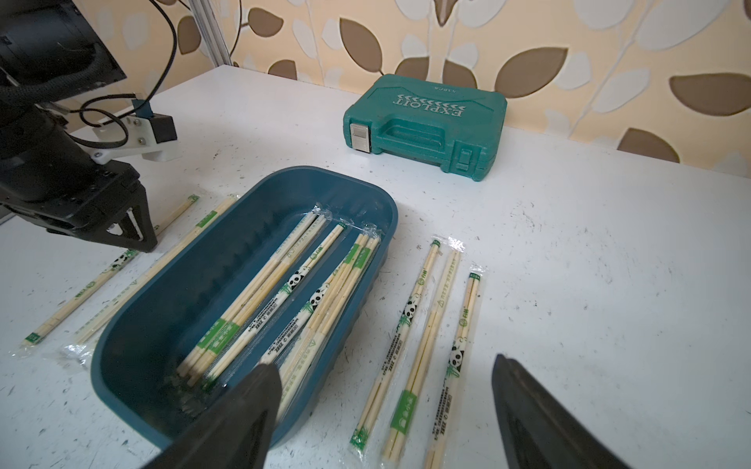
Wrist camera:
Input: In its own camera frame, must the tool tip rise or drop to point straight at the green tool case at column 436, row 124? Use a full sentence.
Output: Aiming the end effector at the green tool case at column 436, row 124 requires, in the camera image, a move up.
Input: Do you need to move left to be aligned with the green tool case at column 436, row 124? (yes/no)
Output: no
Input: You're trying to reach the smooth plastic tray at column 165, row 318. Move left or right? Use a full sentence.
Output: To line up with the smooth plastic tray at column 165, row 318, the gripper must shift left.
Input: How far forward is the smooth plastic tray at column 165, row 318, measured from the fingertips along where the gripper points? Use a full sentence.
Output: Measured along the approach axis, the fingertips are short of the smooth plastic tray at column 165, row 318 by 0.112 metres.
